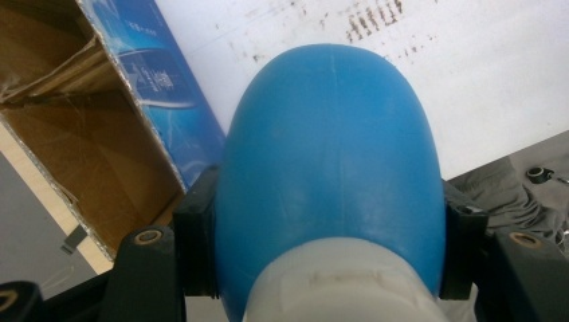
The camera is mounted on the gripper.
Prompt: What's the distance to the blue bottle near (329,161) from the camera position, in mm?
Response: 69 mm

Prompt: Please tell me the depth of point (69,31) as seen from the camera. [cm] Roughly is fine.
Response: 33 cm

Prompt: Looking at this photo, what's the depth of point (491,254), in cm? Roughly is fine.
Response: 7 cm

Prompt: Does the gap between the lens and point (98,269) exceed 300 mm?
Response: Yep

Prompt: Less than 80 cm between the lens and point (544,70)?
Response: Yep

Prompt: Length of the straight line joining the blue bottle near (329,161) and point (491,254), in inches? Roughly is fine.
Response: 2 in

